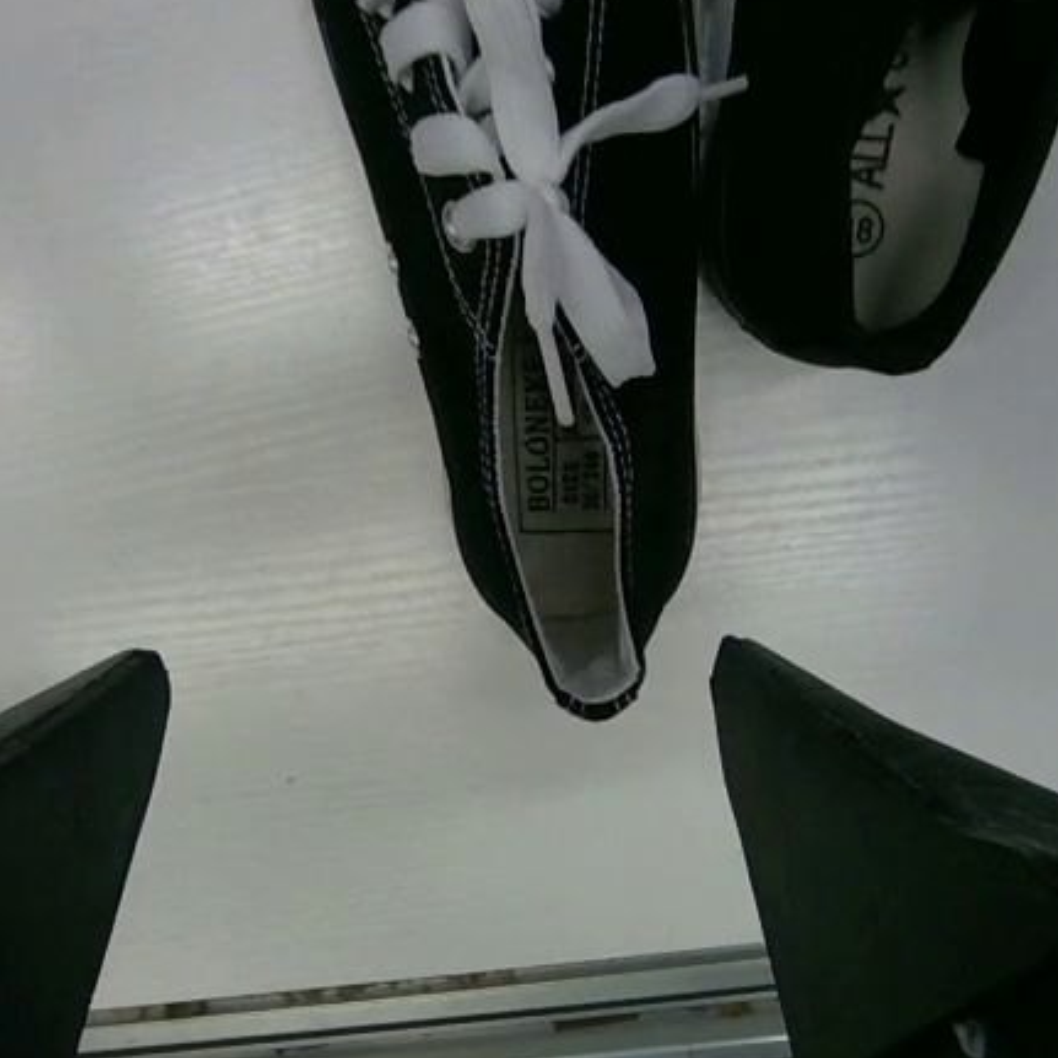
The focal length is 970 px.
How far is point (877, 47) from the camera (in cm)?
17.9
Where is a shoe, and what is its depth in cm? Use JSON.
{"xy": [872, 170], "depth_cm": 21.9}
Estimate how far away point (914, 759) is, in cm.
9.5
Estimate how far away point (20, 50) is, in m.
0.25
